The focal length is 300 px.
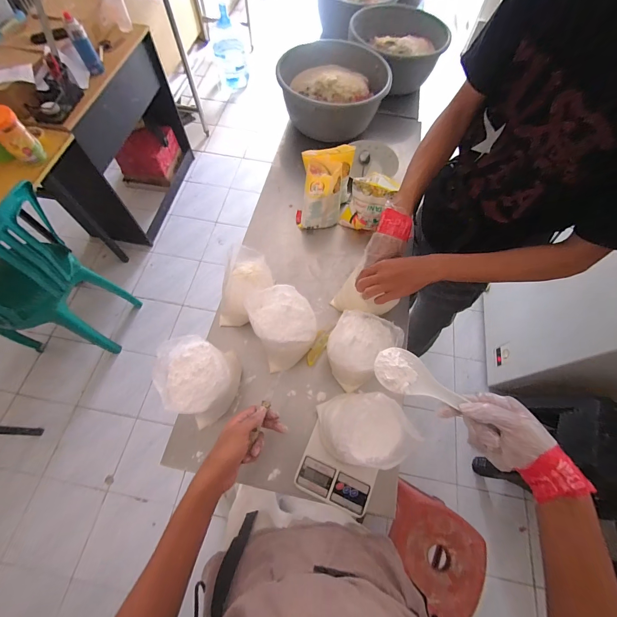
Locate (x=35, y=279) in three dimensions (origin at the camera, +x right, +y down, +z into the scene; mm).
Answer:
(-998, -107, 1088)

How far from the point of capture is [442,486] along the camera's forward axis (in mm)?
1343

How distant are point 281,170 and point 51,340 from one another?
1496 millimetres

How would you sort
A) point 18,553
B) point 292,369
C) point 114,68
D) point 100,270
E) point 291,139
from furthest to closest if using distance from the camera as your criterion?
1. point 100,270
2. point 114,68
3. point 18,553
4. point 291,139
5. point 292,369

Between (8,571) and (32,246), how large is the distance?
4.140 feet

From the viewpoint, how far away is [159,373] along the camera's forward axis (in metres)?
0.529

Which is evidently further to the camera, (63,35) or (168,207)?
(168,207)

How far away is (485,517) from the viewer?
131.7cm

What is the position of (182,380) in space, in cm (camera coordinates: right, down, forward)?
(-23.4, 13.4, 55.0)

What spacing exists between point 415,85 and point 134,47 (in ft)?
4.488

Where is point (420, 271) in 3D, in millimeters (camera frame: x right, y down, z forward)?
(214, -70, 570)

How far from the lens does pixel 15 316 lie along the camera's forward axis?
1.108 m

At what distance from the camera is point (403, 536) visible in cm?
88.2

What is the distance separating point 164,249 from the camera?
5.997 feet

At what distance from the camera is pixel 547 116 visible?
0.487 m

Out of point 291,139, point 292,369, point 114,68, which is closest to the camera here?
point 292,369

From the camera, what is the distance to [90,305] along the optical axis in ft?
4.910

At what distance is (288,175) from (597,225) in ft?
2.626

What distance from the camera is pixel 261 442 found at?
1.589 ft

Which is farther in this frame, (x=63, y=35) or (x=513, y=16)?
(x=63, y=35)

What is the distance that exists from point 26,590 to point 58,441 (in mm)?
525

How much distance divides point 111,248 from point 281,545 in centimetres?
183.3

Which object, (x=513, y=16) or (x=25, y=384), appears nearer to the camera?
(x=513, y=16)
